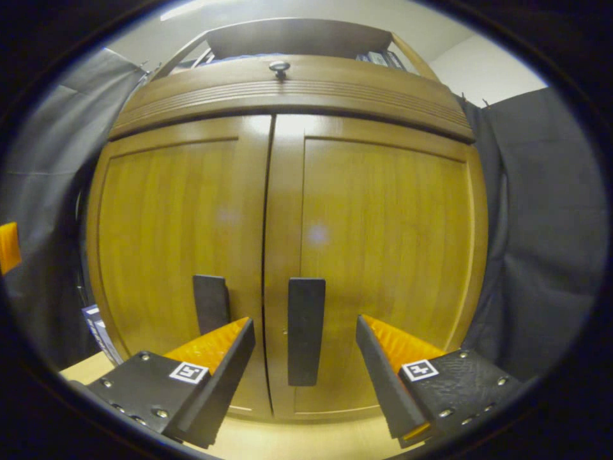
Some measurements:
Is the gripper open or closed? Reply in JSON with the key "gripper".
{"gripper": "open"}
Depth order question: does pixel [331, 161] come after the dark handle at pixel [305, 331] going away from the camera?
yes
depth from camera for pixel [383, 376]
Roughly is fine.
Roughly 72 millimeters.
i need the depth for pixel [389, 197]
Roughly is fine.
Its depth is about 194 millimeters.
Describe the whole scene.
A wooden cabinet with two doors stands in the middle, with a dark strip-like handle on each door and a small knob on the panel above them. Dark cloth hangs on both sides, and a few things sit on the open shelf at the top. Two gripper fingers with orange parts and black-and-white square markers reach in from the bottom.
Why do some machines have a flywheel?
A flywheel stores energy as it spins, which helps keep the machine running at a steady speed.
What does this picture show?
A two-fingered gripper is in front of a wooden cabinet with two closed doors, seen through a wide-angle lens.
Compute the norm of the vector from the dark handle at pixel [305, 331] to pixel [383, 376]. Roughly is fine.
It comes to 90 millimeters.
